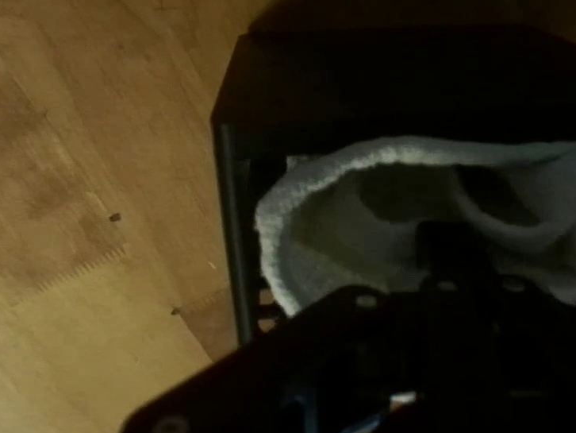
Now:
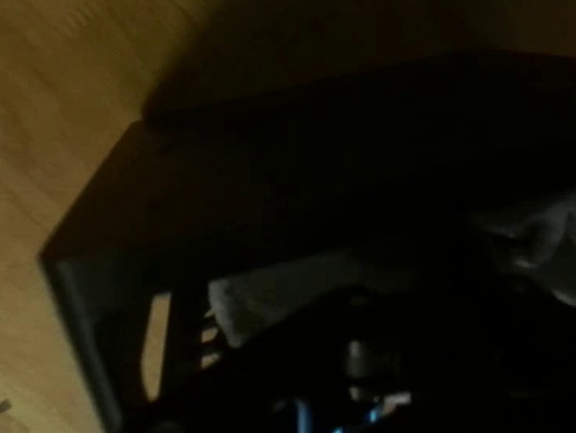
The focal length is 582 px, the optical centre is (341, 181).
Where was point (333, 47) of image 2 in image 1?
[442, 22]
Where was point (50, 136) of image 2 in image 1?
[213, 27]
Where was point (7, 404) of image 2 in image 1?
[118, 216]
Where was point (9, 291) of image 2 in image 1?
[146, 134]
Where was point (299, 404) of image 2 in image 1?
on the gripper
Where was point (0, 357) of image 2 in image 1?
[124, 180]
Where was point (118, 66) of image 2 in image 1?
out of view
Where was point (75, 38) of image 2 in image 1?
out of view
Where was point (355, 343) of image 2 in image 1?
on the gripper
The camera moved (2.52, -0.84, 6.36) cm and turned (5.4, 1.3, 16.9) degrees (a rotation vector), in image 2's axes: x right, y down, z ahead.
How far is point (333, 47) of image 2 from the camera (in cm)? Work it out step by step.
Same point in image 1: (442, 22)
Lens distortion: small
With the camera's turn undone = (442, 22) rotated by (-5.4, -1.3, -16.9) degrees = (385, 59)
Disparity in x = 385 − 333 = 52 px
Pixels from centre = 385 − 341 = 44 px
Depth = (focal length × move right − pixels from centre × move ahead) / disparity = (582 × 2.52 − 44 × 6.36) / 52 = (1466.64 − 279.84) / 52 = 1186.8 / 52 = 22.8 cm
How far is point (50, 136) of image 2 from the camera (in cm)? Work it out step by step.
Same point in image 1: (213, 27)
Lens distortion: small
With the camera's turn undone = (213, 27) rotated by (-5.4, -1.3, -16.9) degrees = (171, 128)
Disparity in x = 171 − 50 = 121 px
Pixels from centre = 171 − 341 = -170 px
Depth = (focal length × move right − pixels from centre × move ahead) / disparity = (582 × 2.52 − (-170) × 6.36) / 121 = (1466.64 − (-1081.2)) / 121 = 2547.84 / 121 = 21.1 cm
